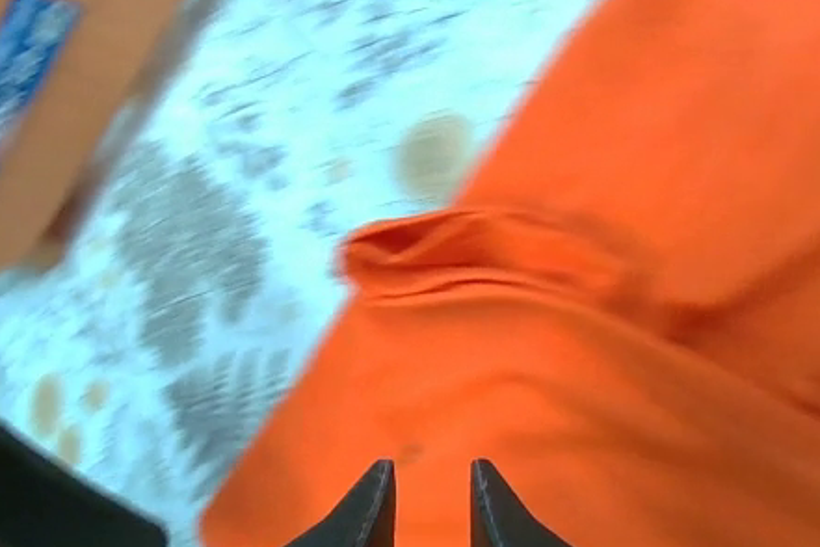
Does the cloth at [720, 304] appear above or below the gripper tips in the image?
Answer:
In the image, the cloth at [720, 304] is above the gripper tips.
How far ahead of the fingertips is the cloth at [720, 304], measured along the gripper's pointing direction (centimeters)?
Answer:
7.4 centimeters forward.
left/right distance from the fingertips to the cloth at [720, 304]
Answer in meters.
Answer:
Close to 0.084 meters to the right.
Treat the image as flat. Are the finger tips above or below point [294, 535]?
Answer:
The finger tips appear above point [294, 535] in the image.
